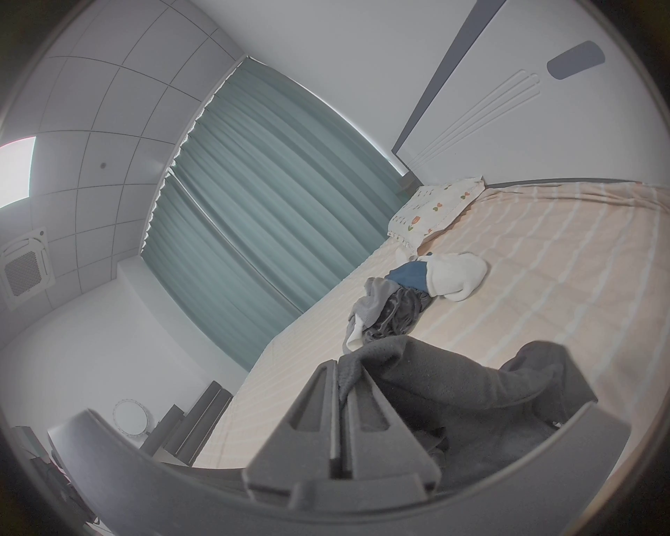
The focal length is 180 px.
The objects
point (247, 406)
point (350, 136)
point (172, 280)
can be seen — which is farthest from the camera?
point (172, 280)

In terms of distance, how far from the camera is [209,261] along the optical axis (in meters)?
1.970

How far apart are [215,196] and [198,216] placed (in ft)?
1.219

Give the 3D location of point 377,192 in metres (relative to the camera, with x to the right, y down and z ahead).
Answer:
(0.388, -0.689, 1.551)

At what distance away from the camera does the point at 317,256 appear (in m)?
1.786

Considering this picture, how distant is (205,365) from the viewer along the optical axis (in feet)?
6.873

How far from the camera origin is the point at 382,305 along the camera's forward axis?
1.479 feet

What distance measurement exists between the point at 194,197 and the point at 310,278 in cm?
169.5

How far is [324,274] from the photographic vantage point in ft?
6.031

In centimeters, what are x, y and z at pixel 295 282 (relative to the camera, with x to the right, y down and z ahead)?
(-41.4, 15.6, 191.1)

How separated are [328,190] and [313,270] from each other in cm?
80.1

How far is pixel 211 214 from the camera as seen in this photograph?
1.766m

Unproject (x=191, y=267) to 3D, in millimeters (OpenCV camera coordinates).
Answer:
(-1911, -11, 2039)

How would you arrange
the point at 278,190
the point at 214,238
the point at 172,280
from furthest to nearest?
the point at 172,280
the point at 214,238
the point at 278,190

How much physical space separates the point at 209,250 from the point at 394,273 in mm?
2199

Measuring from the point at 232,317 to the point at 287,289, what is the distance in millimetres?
1001

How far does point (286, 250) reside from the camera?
5.923 feet

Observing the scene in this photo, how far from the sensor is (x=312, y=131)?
4.655 ft

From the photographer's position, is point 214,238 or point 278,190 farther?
point 214,238

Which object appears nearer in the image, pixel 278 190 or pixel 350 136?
pixel 350 136

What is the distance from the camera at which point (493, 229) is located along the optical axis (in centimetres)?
42.3

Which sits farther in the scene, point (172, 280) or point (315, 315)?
point (172, 280)

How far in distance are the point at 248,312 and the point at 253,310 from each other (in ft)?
0.315
